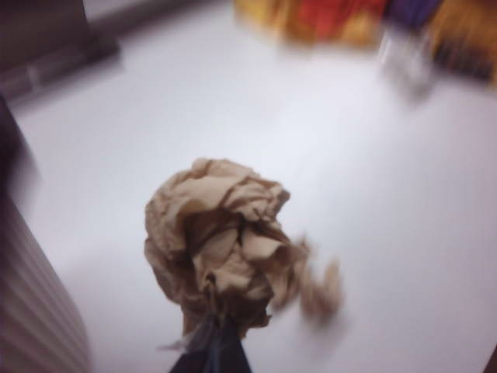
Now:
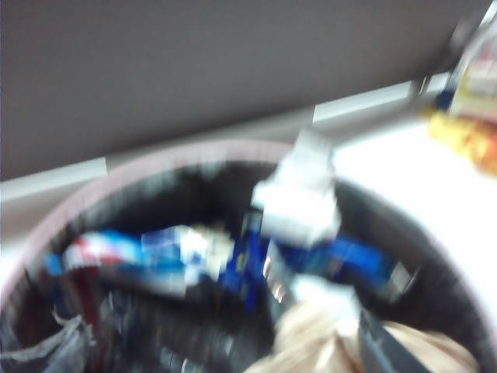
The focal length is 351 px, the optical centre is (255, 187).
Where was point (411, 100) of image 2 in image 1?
out of view
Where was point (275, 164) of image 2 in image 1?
out of view
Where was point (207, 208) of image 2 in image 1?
out of view
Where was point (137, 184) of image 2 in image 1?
out of view
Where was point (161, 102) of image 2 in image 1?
out of view
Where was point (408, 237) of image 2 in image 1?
out of view
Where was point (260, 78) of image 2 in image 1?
out of view
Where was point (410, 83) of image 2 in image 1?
out of view
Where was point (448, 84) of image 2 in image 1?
out of view
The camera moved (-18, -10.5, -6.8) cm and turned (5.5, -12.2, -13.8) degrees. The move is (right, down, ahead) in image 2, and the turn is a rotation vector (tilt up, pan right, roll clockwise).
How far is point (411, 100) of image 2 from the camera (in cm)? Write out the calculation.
Match in image 1: out of view, so can't triangulate
Estimated depth ≈ 78.6 cm
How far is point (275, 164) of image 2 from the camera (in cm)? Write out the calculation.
Match in image 1: out of view, so can't triangulate
Estimated depth ≈ 24.4 cm
